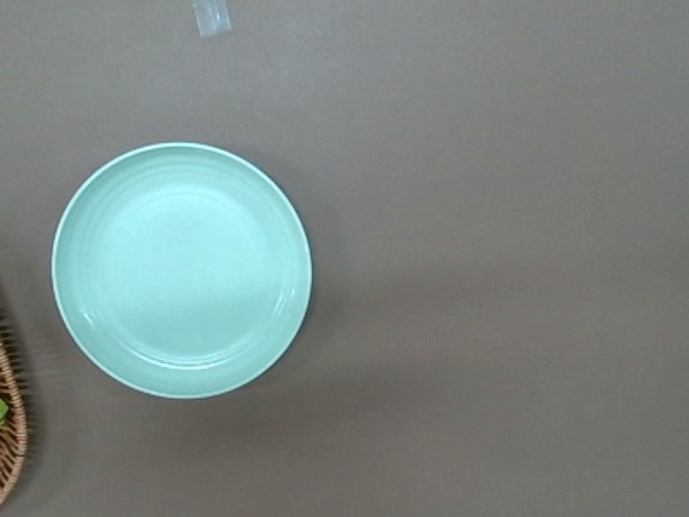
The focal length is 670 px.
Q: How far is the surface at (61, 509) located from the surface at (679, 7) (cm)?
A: 63.5 cm
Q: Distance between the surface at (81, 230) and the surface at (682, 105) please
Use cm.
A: 47.1 cm
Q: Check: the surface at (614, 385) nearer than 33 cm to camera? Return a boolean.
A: false
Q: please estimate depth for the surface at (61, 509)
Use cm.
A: 54.2 cm
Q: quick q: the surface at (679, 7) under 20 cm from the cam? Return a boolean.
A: false
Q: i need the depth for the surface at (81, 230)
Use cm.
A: 49.8 cm
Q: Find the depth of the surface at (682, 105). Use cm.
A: 54.4 cm
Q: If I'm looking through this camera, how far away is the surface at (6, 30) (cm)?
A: 48.4 cm
